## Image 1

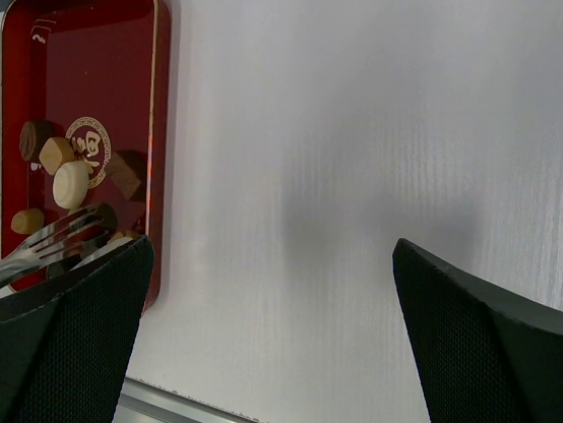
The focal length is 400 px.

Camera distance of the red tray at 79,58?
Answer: About 11.8 in.
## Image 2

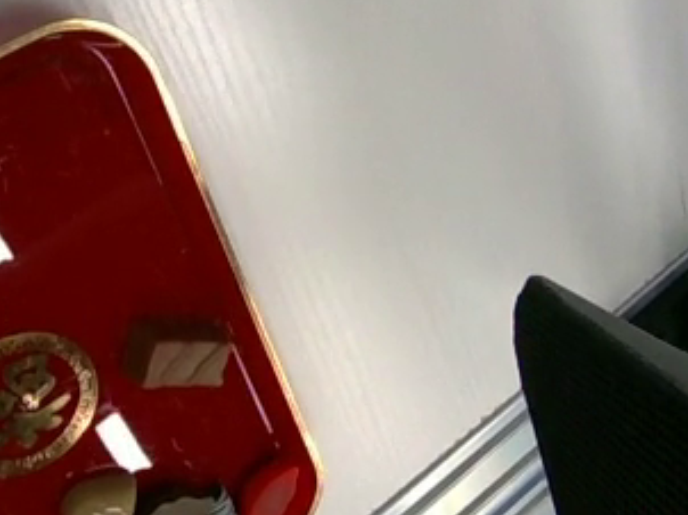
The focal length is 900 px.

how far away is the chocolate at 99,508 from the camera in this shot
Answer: About 12.8 in.
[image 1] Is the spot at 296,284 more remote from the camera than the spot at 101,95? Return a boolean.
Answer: False
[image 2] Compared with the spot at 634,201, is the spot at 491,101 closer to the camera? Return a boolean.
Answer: True
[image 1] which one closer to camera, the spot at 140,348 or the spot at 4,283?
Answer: The spot at 4,283.
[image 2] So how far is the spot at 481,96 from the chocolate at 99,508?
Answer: About 8.7 in.
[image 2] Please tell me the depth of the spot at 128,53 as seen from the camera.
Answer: About 10.2 in.
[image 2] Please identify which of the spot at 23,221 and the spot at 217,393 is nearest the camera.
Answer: The spot at 23,221.
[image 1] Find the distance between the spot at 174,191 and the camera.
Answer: About 10.6 in.
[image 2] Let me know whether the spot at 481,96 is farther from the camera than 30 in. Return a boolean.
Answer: False
